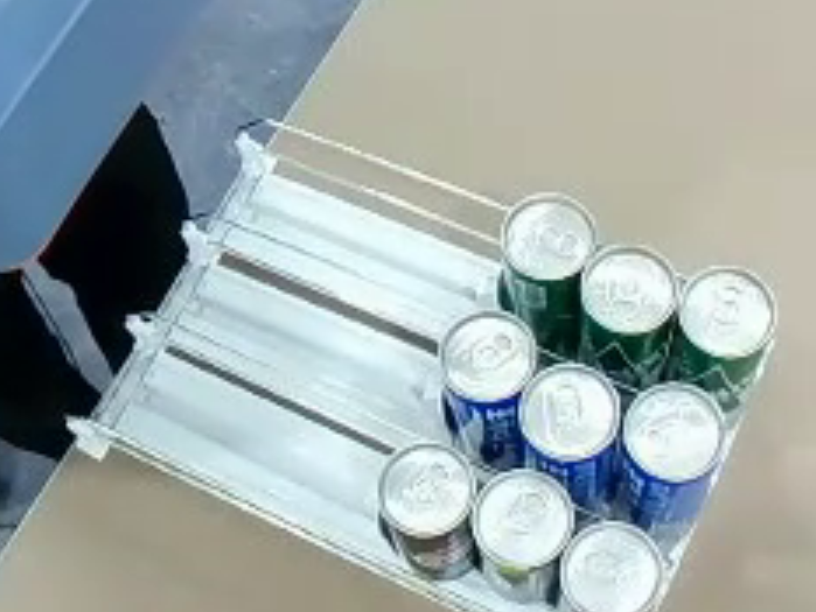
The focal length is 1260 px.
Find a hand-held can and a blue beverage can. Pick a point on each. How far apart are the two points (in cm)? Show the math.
Hand-held can: pixel (425, 487), depth ≈ 64.3 cm
Blue beverage can: pixel (677, 428), depth ≈ 60.1 cm
Gap in the image plane ≈ 12.6 cm
Depth gap = 64.3 − 60.1 = 4.2 cm
Straight-line distance = √(gap in the image plane² + depth gap²) = √(12.6² + 4.2²) = 13.3 cm
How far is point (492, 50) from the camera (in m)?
0.870
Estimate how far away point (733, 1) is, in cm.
83.9
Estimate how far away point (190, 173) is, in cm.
200.7
